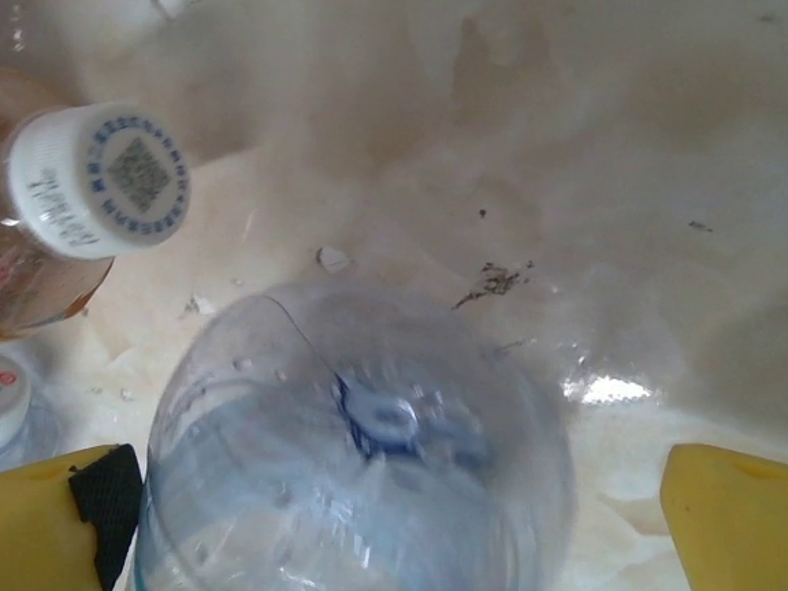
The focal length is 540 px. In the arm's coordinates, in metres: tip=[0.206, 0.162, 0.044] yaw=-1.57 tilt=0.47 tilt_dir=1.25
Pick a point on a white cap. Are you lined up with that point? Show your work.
White cap: pixel (99, 181)
Going straight down, the gripper lands at: (464, 383)
Offset right in the image ≈ -0.058 m
Offset up in the image ≈ 0.047 m
Image right, in the arm's axes = (cos(yaw), sin(yaw)) = (cos(-1.57), sin(-1.57)) = (0.001, -1.000)
Image up, in the arm's axes = (-sin(yaw), cos(yaw)) = (1.000, 0.001)
Move = offset right × image right + offset up × image up = -0.058 × (0.001, -1.000) + 0.047 × (1.000, 0.001) = (0.047, 0.058) m
New position = tip + move = (0.206, 0.162) + (0.047, 0.058) = (0.253, 0.220) m
Length of the move = √(0.047² + 0.058²) = 0.075 m
Lined up (within 0.02 m)? 0.075 ≥ 0.02, so no
